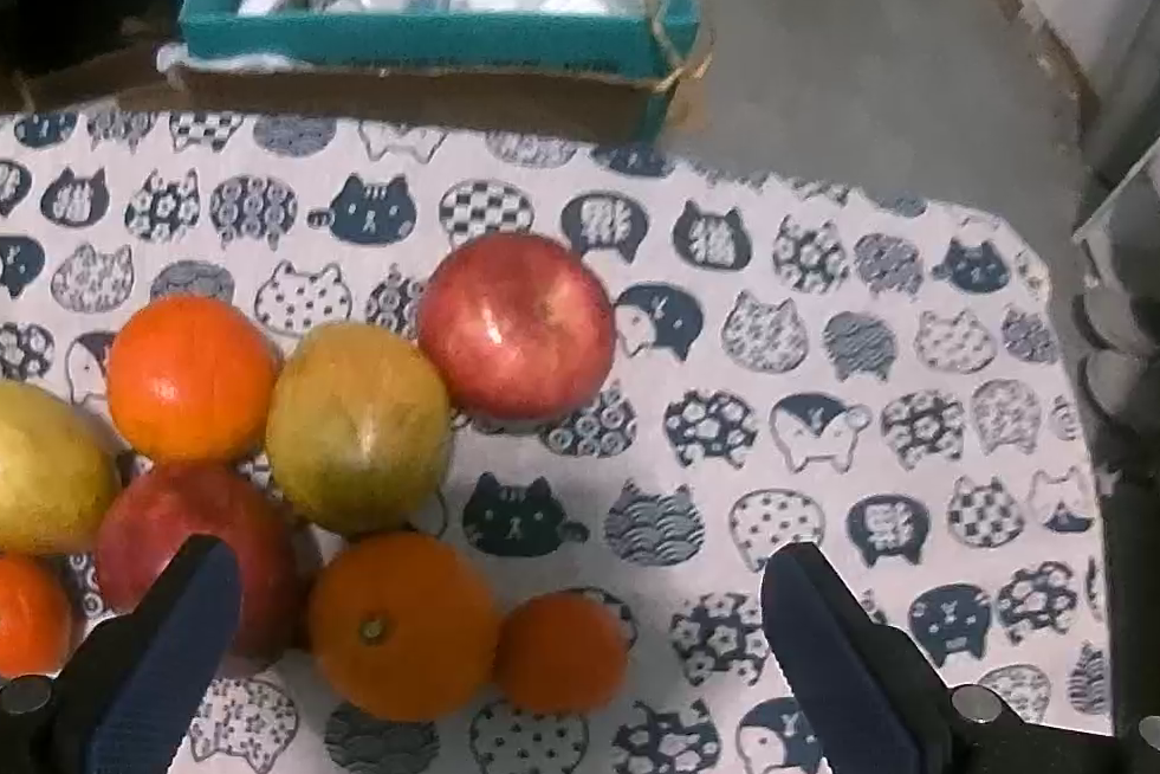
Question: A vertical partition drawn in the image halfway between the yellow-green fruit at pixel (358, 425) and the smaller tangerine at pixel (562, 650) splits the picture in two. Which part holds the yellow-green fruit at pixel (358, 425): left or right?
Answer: left

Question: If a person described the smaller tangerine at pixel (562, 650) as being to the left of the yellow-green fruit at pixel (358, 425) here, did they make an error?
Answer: yes

